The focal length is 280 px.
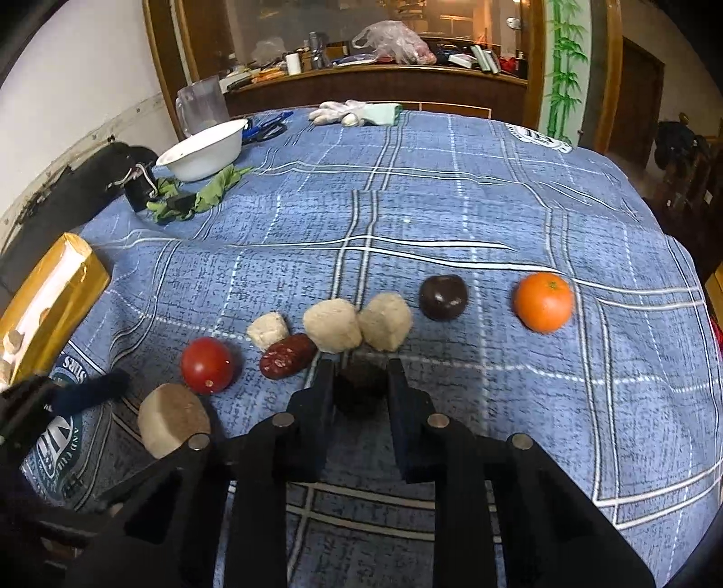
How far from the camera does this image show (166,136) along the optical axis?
3.518 feet

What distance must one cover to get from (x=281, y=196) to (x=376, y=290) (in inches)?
5.41

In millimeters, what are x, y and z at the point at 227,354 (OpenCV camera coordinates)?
(-67, 29, 130)

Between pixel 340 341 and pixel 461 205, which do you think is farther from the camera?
pixel 461 205

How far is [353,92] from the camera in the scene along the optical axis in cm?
64.1

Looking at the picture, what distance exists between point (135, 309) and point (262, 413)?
0.515ft

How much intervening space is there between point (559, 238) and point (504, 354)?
4.79 inches

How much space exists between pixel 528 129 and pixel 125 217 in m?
0.672

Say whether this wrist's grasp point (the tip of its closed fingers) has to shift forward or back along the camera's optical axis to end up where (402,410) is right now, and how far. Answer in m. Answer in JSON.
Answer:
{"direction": "back", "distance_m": 0.044}

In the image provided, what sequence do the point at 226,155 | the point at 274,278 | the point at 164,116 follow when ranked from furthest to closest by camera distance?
the point at 164,116 > the point at 226,155 > the point at 274,278

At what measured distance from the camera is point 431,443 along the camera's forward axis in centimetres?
7.1

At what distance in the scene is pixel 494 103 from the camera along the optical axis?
0.562 m

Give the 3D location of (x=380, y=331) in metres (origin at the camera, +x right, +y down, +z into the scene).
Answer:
(0.011, 0.016, 0.132)

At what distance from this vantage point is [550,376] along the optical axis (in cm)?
11.7

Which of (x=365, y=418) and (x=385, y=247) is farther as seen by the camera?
(x=385, y=247)

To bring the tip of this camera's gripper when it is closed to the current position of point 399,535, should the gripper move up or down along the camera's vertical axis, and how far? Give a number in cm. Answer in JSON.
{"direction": "down", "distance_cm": 6.1}

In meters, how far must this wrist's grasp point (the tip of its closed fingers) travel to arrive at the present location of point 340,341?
0.020

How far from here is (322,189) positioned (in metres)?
0.253

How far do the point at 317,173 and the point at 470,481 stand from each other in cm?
29.4

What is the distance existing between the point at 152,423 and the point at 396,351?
0.129 meters

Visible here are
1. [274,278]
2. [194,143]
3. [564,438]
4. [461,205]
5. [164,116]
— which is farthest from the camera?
[164,116]

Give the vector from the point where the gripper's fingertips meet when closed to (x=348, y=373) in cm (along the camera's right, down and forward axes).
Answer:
(-0.5, -0.6, -1.8)

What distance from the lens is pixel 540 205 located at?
0.185 m

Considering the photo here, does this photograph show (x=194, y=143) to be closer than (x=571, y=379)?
No

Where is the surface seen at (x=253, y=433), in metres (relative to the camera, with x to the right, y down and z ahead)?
(-0.031, 0.040, 0.071)

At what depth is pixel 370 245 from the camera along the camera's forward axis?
0.187 metres

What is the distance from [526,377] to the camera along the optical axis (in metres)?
0.119
